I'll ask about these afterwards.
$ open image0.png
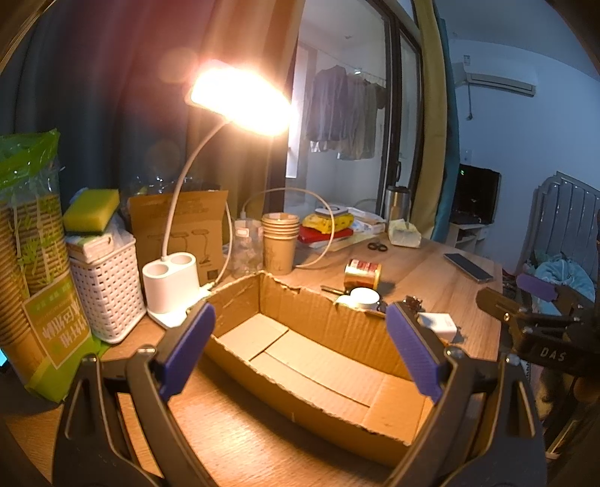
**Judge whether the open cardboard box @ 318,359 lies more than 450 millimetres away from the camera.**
No

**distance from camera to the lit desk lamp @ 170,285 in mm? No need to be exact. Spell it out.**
Two hundred seventy-eight millimetres

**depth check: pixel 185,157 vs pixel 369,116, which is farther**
Pixel 369,116

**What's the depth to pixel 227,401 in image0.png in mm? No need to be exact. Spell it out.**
One hundred eighty-one millimetres

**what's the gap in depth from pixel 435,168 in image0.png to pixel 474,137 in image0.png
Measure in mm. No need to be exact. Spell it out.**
Four hundred thirty-six millimetres

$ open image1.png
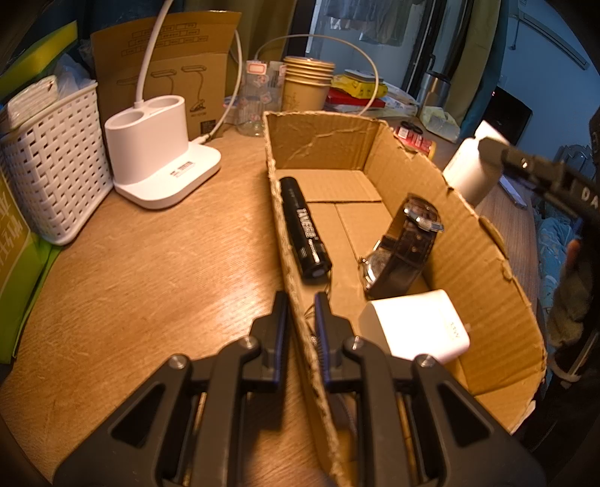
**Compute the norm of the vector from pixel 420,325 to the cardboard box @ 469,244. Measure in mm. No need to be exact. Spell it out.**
Sixty-nine millimetres

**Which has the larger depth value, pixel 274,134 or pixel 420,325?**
Pixel 274,134

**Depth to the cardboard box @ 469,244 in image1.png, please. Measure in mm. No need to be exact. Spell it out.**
One hundred twenty-five millimetres

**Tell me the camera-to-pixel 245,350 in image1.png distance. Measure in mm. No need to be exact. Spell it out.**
Seventy-five millimetres

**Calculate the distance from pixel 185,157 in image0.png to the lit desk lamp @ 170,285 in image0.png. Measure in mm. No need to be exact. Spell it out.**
Two hundred fifty-nine millimetres

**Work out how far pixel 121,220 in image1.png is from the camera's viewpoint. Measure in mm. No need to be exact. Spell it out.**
One hundred fifty-nine millimetres

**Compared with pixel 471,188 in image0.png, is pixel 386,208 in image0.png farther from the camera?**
No

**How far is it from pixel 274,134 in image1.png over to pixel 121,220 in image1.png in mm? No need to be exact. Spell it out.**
One hundred sixty-three millimetres

